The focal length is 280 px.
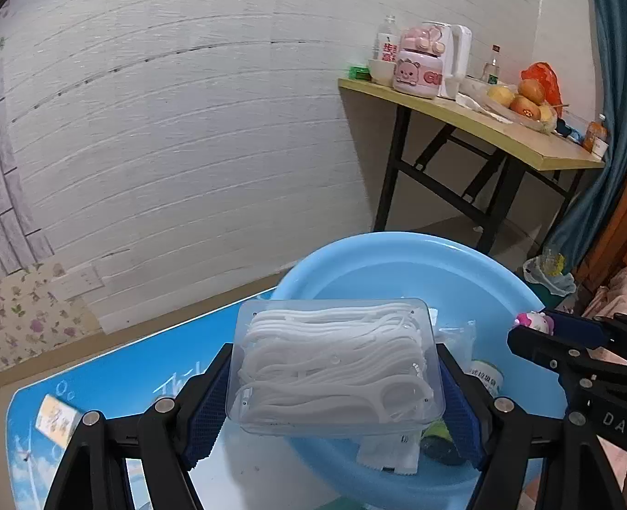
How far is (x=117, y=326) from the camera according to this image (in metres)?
0.799

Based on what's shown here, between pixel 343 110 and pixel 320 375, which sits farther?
pixel 343 110

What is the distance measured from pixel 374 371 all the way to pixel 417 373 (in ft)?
0.053

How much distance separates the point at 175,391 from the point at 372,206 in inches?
37.73

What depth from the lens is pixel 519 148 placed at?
0.326 metres

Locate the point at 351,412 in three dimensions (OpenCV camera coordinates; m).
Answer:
(0.013, 0.054, 0.086)

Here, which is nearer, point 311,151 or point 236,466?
point 236,466

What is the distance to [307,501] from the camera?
16.0cm

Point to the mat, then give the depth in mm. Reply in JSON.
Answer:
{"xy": [119, 374], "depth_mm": 238}

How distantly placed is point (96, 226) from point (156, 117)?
0.328 metres

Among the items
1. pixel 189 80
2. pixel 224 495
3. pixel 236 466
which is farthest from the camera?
pixel 189 80

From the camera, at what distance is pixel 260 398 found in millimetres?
91

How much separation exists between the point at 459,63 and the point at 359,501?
0.773m

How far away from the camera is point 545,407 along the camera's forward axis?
0.139 m

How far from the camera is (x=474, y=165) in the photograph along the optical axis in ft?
3.704

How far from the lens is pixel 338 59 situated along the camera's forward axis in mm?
642

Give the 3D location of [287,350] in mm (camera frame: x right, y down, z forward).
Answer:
(-10, 36, 102)

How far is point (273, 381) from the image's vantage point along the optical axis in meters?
0.095
